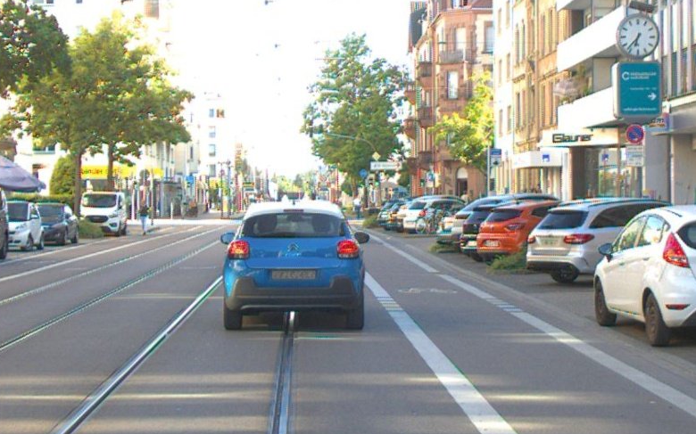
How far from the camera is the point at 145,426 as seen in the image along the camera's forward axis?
967 centimetres

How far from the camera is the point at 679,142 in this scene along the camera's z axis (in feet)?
160

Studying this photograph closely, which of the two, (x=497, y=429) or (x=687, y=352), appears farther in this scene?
(x=687, y=352)

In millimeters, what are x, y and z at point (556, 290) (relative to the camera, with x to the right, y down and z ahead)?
(3440, 1149, 23773)

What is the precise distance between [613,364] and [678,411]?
2.88m

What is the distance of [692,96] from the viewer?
4625 cm

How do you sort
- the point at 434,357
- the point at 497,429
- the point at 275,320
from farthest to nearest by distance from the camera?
the point at 275,320, the point at 434,357, the point at 497,429

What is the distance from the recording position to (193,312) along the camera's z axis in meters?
19.4

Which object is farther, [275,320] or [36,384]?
[275,320]

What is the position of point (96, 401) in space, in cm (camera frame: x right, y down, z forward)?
(-190, 133, 1092)

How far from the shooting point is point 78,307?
20720 millimetres

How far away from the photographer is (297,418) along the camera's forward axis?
395 inches

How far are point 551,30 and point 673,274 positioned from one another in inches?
2332

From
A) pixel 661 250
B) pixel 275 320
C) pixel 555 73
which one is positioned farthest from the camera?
pixel 555 73

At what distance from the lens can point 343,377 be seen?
12.3 m

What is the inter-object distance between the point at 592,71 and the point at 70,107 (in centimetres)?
2169

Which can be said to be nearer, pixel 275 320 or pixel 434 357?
pixel 434 357

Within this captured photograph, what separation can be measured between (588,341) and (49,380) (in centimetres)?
618

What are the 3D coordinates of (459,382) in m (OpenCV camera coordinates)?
(0.93, 1.31, 11.99)

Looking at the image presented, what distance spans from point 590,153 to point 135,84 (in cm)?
2130

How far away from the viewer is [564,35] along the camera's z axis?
69.1 meters

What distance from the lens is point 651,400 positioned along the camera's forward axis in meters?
11.2

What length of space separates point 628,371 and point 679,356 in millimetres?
1411
